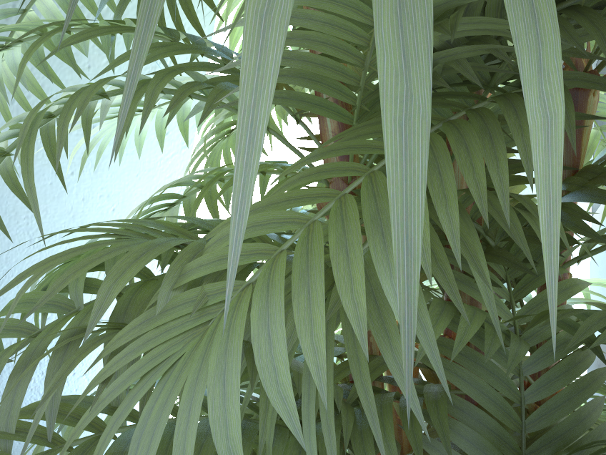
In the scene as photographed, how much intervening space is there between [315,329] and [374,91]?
0.64 feet

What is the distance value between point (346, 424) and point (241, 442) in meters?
0.17

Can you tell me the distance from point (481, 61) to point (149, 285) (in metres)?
0.26

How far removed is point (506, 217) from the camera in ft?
1.08

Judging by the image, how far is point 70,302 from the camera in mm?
409

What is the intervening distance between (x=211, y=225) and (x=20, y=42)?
0.28 meters

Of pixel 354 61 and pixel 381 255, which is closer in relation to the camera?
pixel 381 255

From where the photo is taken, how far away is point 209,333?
0.29 metres

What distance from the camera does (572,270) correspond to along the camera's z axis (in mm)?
1873

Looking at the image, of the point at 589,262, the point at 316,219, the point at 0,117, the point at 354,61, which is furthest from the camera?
the point at 589,262

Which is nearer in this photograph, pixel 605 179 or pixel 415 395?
pixel 415 395

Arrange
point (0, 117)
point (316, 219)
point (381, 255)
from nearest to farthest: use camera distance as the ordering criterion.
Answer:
point (381, 255) → point (316, 219) → point (0, 117)

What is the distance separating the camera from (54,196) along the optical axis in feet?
4.59

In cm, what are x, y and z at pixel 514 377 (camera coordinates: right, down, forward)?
(15, 11, 45)

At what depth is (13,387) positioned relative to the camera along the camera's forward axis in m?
0.34

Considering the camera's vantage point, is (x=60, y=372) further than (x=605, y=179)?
No

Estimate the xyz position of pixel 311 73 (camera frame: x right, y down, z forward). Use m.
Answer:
(0.01, -0.10, 0.39)

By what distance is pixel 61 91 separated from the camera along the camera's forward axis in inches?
16.3

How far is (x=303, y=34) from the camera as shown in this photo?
0.34 metres

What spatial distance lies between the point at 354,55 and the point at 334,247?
0.13 meters

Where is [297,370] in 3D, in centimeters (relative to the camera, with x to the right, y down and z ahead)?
(0, 9, 39)

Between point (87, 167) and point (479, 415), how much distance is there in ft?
3.76

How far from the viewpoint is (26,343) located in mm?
397
